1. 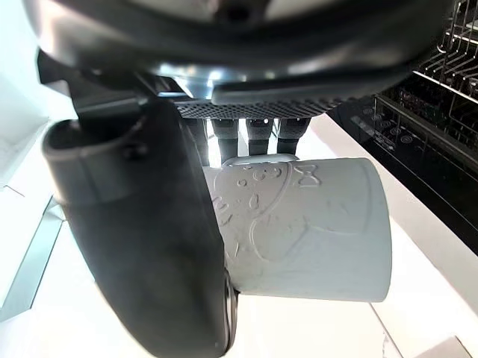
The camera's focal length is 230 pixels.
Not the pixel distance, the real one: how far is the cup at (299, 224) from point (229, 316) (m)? 0.043
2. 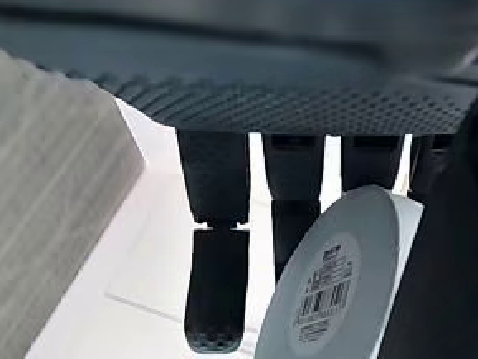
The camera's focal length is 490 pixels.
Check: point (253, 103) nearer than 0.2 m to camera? yep
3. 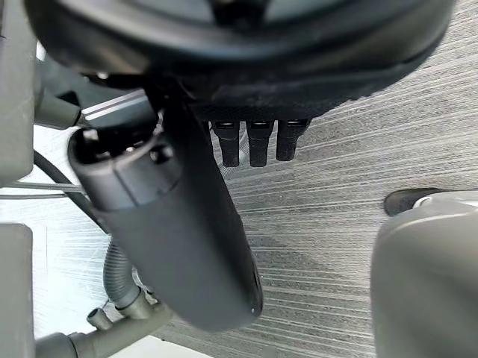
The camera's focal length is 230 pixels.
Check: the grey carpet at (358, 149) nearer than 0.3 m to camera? nope
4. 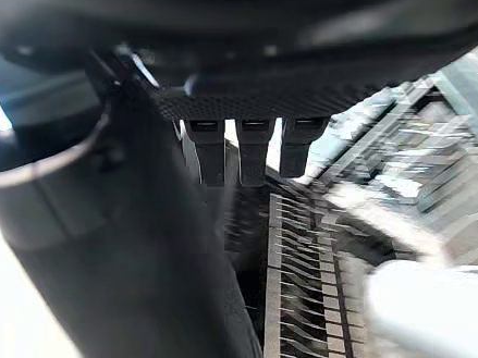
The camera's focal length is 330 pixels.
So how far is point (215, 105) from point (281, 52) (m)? 0.027
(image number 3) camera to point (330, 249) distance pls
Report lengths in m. 0.596
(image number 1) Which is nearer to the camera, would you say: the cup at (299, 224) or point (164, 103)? point (164, 103)
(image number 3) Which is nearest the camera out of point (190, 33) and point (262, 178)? point (190, 33)
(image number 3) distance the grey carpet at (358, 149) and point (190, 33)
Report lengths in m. 0.592
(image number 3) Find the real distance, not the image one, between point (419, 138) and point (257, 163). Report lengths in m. 0.508
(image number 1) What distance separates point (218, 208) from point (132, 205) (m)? 0.056
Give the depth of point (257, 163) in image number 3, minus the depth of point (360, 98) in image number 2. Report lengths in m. 0.085
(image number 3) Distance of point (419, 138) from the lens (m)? 0.496
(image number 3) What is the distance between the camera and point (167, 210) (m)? 0.057
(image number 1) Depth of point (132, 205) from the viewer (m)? 0.050
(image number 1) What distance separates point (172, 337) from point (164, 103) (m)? 0.064
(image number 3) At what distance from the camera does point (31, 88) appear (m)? 0.207
